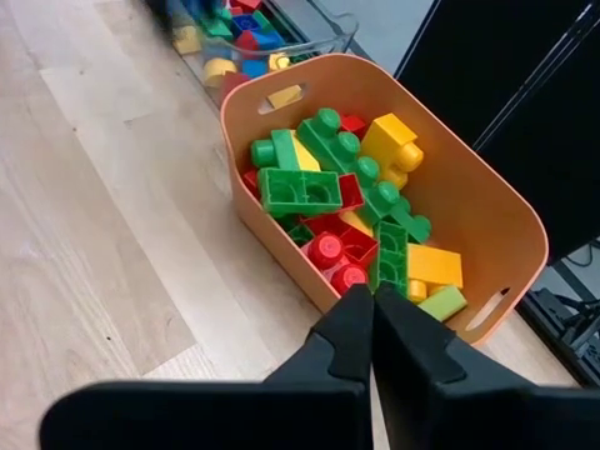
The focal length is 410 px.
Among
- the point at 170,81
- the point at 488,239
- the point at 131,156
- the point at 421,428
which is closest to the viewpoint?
the point at 421,428

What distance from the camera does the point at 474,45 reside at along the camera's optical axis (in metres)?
1.369

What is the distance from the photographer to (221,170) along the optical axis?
44.3cm

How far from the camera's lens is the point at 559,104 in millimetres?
1194

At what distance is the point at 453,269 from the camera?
397 mm

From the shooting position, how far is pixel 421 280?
15.10 inches

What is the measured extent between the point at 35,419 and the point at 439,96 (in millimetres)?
1623

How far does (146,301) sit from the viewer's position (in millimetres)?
356

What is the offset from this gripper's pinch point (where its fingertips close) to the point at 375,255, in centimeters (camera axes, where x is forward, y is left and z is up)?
(26.7, -5.2, -1.0)

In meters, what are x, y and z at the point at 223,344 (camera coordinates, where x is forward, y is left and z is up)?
(0.350, 0.065, -0.102)

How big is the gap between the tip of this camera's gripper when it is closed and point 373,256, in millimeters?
269

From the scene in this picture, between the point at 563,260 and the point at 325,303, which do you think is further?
the point at 563,260

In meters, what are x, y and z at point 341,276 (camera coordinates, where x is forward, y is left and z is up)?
(0.327, -0.035, -0.042)

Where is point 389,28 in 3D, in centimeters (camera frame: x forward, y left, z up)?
(221.9, -50.3, 110.2)

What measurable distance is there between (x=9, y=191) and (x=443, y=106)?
1.531 metres

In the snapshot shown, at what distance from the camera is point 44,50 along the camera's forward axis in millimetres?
474

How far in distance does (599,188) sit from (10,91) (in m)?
1.539

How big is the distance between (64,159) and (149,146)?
7.8 centimetres

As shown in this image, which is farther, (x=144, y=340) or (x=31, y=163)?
(x=31, y=163)

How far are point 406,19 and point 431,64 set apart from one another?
925mm

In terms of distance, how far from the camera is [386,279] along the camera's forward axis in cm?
37.9

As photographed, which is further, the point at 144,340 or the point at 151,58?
the point at 151,58

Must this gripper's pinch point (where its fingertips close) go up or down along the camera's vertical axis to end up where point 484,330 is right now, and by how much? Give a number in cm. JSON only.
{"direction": "down", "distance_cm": 5.9}

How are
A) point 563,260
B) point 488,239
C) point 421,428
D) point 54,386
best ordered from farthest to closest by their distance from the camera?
point 563,260 > point 488,239 > point 54,386 > point 421,428

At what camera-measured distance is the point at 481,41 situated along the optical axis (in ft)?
4.381

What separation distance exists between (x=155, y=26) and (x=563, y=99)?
1195 millimetres

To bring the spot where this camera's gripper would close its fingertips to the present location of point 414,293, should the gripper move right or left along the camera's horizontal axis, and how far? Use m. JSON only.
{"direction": "right", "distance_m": 0.090}
